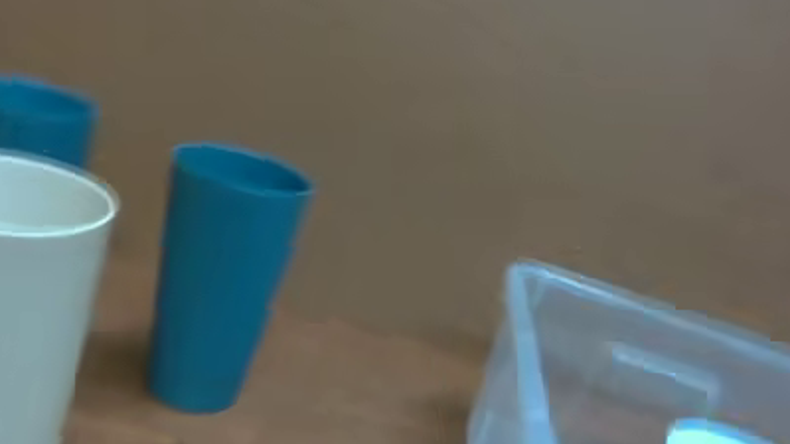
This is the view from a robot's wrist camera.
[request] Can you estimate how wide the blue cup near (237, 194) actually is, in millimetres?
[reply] 73 millimetres
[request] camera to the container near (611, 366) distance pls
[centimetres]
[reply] 49.8 centimetres
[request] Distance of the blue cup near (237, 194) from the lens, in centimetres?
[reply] 36.4 centimetres
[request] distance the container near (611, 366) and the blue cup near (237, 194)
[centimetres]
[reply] 32.3 centimetres
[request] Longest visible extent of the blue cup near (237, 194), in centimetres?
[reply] 17.9 centimetres
